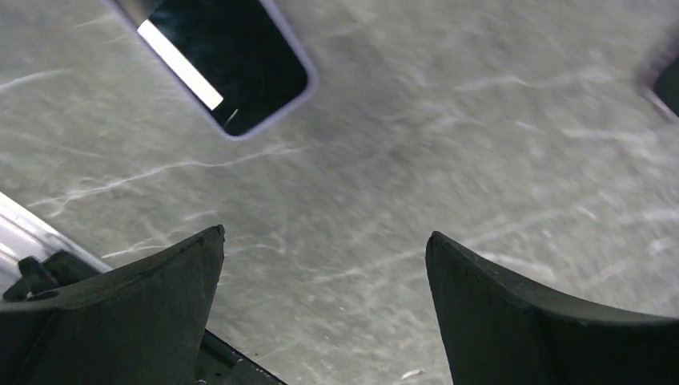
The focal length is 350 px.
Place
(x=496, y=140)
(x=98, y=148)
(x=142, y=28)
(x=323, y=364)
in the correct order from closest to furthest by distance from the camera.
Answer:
(x=142, y=28) → (x=98, y=148) → (x=496, y=140) → (x=323, y=364)

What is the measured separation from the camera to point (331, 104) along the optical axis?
0.24m

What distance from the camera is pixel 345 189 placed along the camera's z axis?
10.87 inches

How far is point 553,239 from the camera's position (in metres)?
0.33

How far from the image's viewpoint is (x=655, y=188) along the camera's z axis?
1.034 feet

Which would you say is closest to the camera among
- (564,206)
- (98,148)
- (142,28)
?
(142,28)

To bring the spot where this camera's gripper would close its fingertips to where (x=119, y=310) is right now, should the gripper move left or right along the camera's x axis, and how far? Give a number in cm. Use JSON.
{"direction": "left", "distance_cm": 4.4}

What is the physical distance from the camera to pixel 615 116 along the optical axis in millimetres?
273

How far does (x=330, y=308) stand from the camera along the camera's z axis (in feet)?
1.12

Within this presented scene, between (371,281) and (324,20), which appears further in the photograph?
(371,281)

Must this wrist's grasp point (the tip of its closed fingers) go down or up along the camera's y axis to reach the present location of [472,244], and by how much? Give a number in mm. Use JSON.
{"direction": "down", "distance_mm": 29}

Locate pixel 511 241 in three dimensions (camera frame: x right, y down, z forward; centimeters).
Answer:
(16.4, 4.5, 32.6)

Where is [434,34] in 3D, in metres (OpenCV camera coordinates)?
(0.063, -0.105, 0.226)

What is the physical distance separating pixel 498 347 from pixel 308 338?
309 mm

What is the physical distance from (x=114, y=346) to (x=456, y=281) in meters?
0.09

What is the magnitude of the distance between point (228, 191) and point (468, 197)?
197 millimetres

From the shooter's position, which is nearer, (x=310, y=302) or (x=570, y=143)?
(x=570, y=143)

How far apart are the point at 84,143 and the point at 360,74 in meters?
0.20

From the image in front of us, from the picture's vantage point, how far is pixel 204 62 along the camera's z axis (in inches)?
8.34

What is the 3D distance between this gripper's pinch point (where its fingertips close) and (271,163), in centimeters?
12.4

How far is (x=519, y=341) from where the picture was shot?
0.236 feet

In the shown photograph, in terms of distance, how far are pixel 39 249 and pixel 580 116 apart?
437 millimetres

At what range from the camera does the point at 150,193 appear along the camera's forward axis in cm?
25.8

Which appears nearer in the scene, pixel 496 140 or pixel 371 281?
pixel 496 140

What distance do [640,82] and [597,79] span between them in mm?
36

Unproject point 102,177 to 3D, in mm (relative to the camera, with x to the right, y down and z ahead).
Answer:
(-171, -12, 248)

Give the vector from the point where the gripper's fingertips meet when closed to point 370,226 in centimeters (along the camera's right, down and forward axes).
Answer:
(3.3, 1.0, 14.8)
